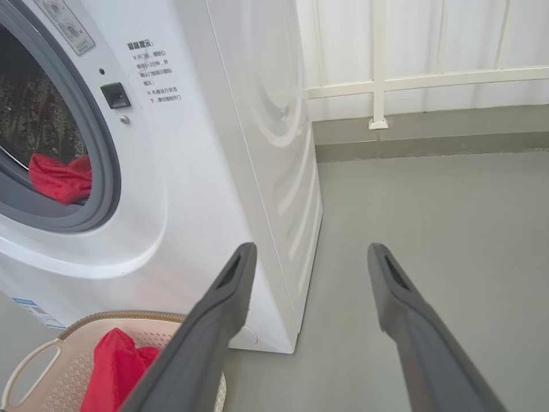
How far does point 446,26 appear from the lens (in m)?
0.770

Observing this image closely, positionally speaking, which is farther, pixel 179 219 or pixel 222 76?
pixel 179 219

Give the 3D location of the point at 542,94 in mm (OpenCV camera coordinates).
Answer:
(925, -387, 860)

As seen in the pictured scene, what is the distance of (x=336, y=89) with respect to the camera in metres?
0.918

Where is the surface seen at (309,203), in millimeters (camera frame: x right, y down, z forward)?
(75, -4, 596)

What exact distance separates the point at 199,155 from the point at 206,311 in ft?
0.664

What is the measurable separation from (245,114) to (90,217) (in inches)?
9.76

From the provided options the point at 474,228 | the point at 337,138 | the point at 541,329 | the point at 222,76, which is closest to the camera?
the point at 222,76

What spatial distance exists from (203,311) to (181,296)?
0.375m

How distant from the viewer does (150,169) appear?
30.3cm

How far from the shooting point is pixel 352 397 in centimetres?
40.5

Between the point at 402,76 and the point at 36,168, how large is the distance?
97.1 centimetres

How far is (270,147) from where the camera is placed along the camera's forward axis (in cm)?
36.2

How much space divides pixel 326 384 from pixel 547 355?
337mm

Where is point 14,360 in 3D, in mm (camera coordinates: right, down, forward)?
(-555, 328, 622)

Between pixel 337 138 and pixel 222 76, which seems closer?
pixel 222 76

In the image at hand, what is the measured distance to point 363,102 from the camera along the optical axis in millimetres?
977

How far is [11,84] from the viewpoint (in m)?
0.492

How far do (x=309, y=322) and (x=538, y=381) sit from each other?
1.162 ft

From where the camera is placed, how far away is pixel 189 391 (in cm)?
5.7

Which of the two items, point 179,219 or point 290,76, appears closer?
point 179,219

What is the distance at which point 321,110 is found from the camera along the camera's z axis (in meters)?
1.035

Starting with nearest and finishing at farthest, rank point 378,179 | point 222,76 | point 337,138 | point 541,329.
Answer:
point 222,76 → point 541,329 → point 378,179 → point 337,138
